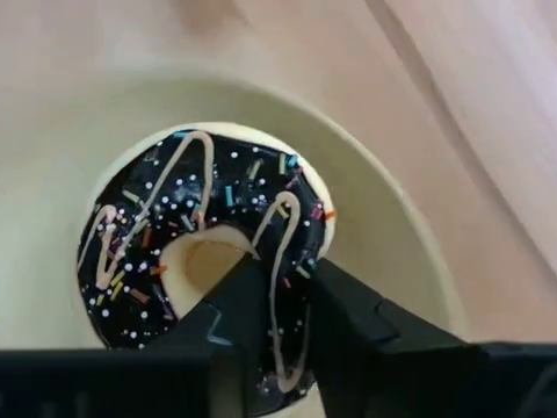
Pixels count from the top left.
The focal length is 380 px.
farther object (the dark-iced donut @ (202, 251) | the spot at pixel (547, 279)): the spot at pixel (547, 279)
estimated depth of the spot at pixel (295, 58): 6.1 inches
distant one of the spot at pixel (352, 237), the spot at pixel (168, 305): the spot at pixel (352, 237)
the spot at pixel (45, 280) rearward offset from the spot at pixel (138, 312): 2.3 inches
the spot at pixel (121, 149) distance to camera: 5.7 inches
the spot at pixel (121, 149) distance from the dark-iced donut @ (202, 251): 2.7 inches
